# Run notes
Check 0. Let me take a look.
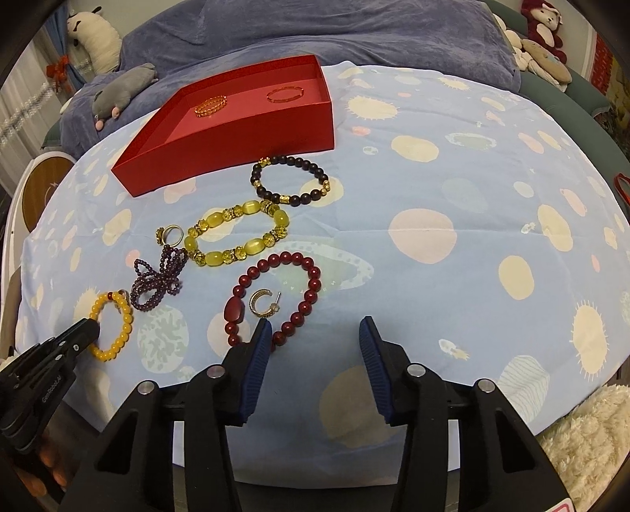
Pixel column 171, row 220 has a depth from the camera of 19.1 centimetres.
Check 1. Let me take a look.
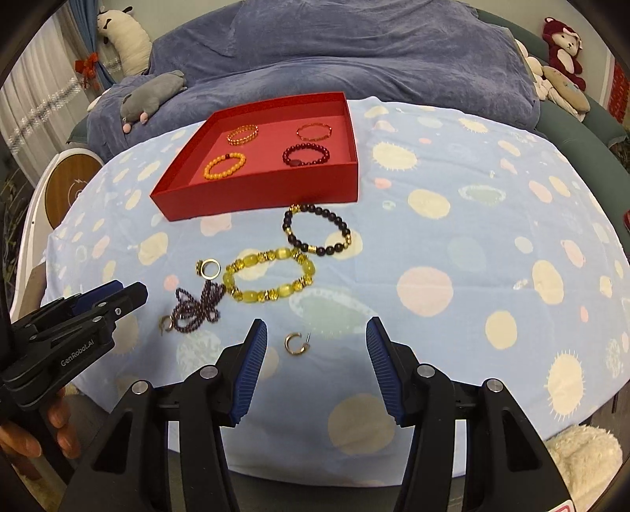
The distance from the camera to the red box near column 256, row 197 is 24.3 centimetres.
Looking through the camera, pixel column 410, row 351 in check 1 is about 8.9 centimetres away.
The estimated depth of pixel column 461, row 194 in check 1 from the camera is 24.1 centimetres.
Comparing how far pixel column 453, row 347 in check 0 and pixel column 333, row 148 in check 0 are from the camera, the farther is pixel column 333, row 148 in check 0.
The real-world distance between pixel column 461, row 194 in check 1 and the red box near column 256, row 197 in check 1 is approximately 23.3 centimetres.
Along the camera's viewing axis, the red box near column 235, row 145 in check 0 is 19.2 centimetres out.
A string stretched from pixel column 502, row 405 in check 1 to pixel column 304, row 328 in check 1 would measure 14.9 centimetres.
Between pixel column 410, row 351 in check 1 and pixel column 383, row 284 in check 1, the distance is 10.8 centimetres.
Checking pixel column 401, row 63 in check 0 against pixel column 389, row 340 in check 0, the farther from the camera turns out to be pixel column 401, row 63 in check 0.
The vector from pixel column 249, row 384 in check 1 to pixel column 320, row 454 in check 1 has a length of 9.7 centimetres.
